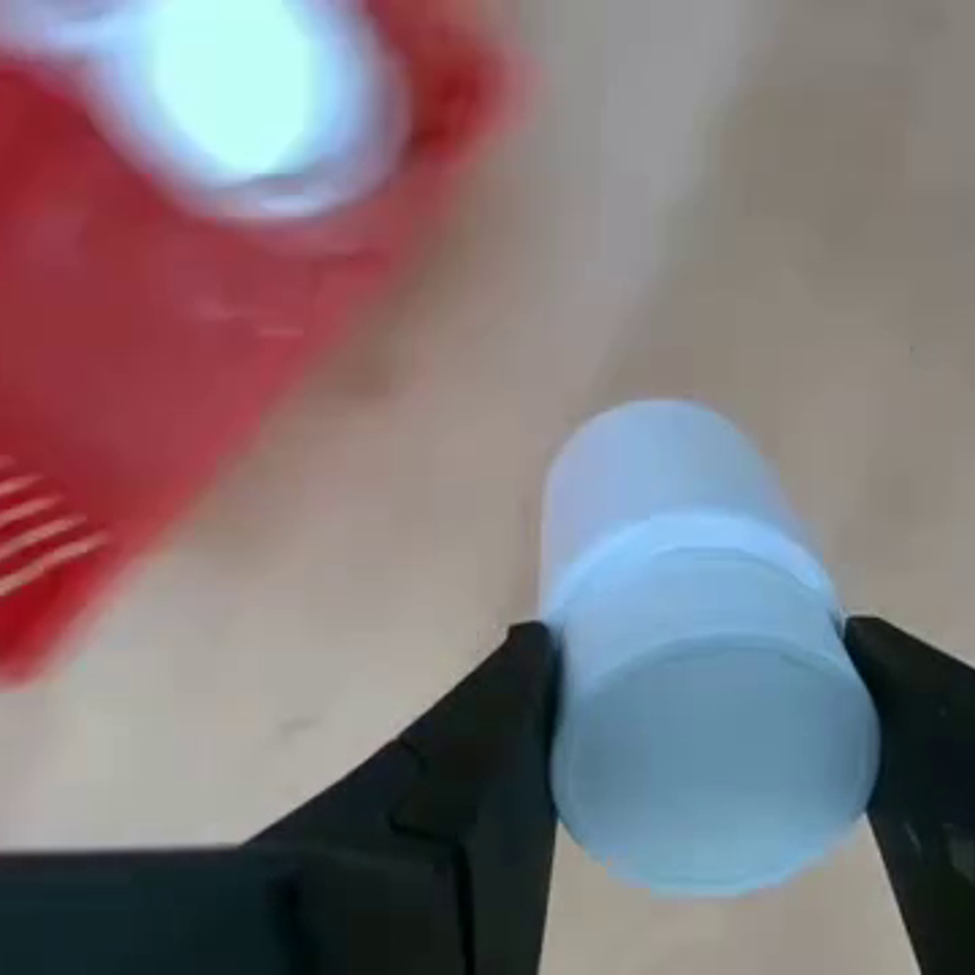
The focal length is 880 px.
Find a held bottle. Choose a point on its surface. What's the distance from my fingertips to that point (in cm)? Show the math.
Where the fingertips would meet: at (695, 650), depth ~ 11.0 cm
Held bottle: at (694, 664), depth ~ 8.6 cm
Forward = object depth - fingertip depth = 8.6 - 11.0 = -2.4 cm
Right of the fingertips ~ -0.2 cm
Down from the fingertips ~ -0.3 cm
Total distance = sqrt(forward**2 + right**2 + down**2) = sqrt((-2.4)**2 + (-0.2)**2 + (-0.3)**2) = 2.4 cm
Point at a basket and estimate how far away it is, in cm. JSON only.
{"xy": [39, 323], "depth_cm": 20.5}
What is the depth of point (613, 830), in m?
0.090
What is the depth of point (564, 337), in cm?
21.8
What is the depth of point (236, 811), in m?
0.223
